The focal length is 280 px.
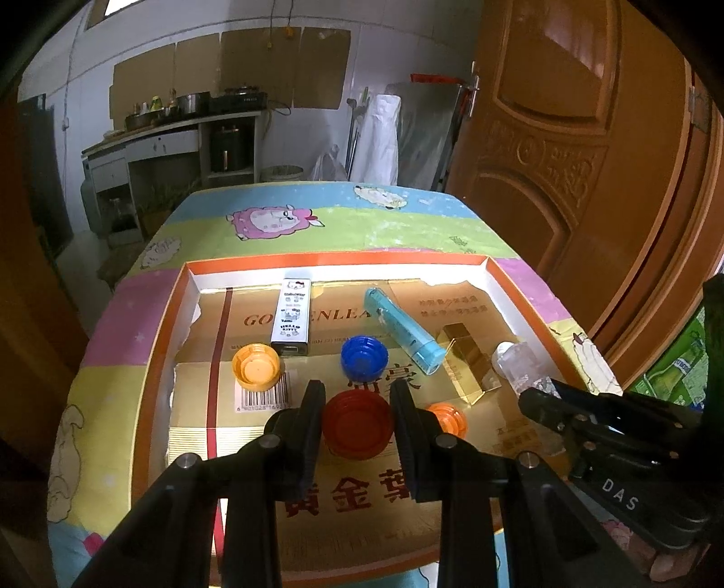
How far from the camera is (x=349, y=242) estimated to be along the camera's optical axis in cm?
31.4

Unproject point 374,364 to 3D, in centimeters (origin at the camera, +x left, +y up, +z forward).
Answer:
(-1.0, -3.1, 17.3)

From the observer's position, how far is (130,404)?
0.447ft

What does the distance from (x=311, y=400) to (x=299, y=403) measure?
0.060m

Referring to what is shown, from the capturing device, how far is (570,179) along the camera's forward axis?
0.446m

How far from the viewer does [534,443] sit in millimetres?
156

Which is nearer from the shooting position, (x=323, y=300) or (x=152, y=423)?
(x=152, y=423)

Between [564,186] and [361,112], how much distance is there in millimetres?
1169

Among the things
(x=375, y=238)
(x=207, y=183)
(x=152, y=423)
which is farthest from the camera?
(x=207, y=183)

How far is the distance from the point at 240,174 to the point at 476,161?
1.257m

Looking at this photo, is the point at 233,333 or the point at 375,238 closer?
the point at 233,333

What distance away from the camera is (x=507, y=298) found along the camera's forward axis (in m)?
0.247

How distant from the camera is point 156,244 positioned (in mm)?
278

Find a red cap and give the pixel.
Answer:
[357,423]

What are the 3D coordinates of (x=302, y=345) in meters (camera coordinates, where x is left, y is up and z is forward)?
(0.036, -0.019, 0.179)

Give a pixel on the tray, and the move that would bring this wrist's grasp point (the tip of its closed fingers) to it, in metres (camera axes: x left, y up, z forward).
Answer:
(162, 362), offset (0.127, 0.005, 0.015)

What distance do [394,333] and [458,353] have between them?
0.156ft

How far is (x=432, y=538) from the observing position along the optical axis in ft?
0.361

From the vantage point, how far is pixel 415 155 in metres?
1.392
